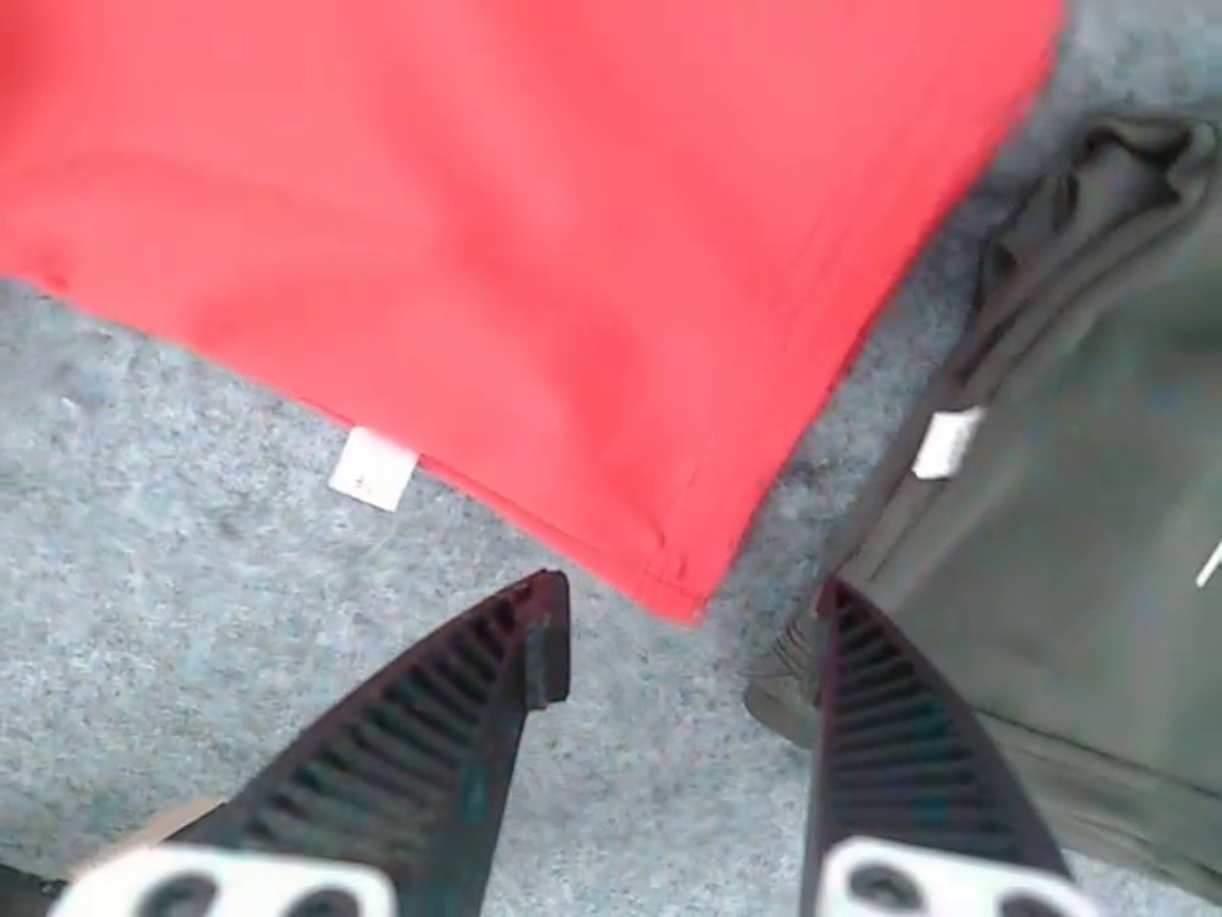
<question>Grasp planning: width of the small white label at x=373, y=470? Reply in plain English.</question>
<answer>From the image, the width of the small white label at x=373, y=470 is estimated at 0.7 inches.</answer>
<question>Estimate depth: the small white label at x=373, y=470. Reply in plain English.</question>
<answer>The image puts the small white label at x=373, y=470 at a depth of 8.3 inches.</answer>
